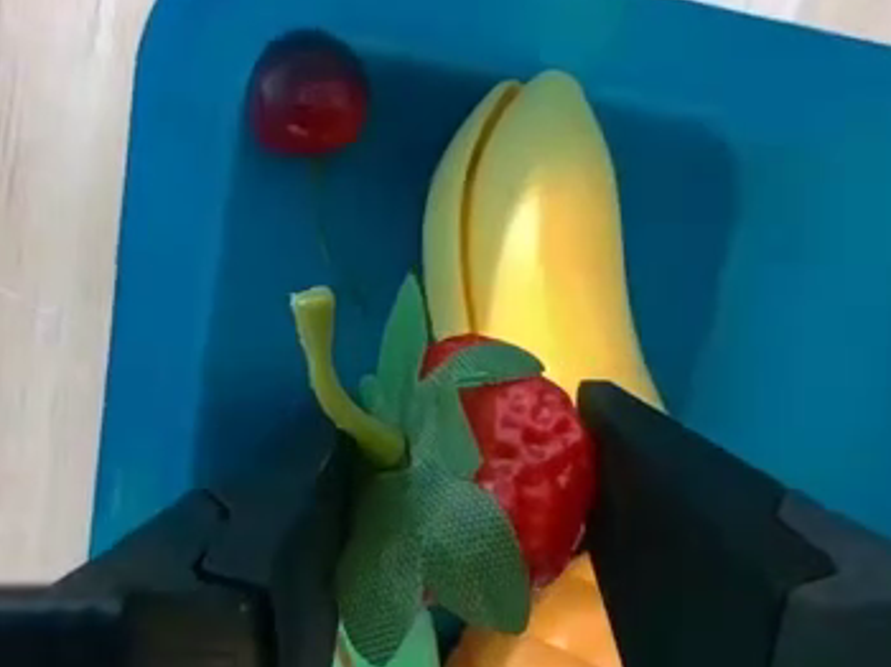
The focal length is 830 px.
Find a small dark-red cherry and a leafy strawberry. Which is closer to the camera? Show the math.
Small dark-red cherry: pixel (309, 98), depth ≈ 13.7 cm
Leafy strawberry: pixel (512, 451), depth ≈ 8.8 cm
Compare the depths: 8.8 < 13.7
Closer: leafy strawberry
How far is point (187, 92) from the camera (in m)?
0.105
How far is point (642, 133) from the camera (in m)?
0.169
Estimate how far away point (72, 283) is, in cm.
16.0
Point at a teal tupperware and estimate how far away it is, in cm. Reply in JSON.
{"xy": [856, 253], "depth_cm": 14.3}
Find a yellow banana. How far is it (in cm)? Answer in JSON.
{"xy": [538, 235], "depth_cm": 13.7}
